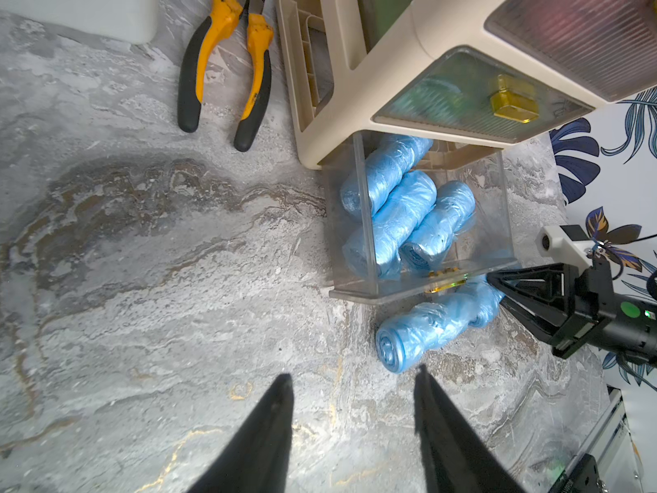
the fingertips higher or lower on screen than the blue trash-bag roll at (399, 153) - Lower.
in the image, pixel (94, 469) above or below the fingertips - Below.
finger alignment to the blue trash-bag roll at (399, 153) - Right by 3.6 cm, up by 4.0 cm.
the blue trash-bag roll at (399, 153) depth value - 23.6 cm.
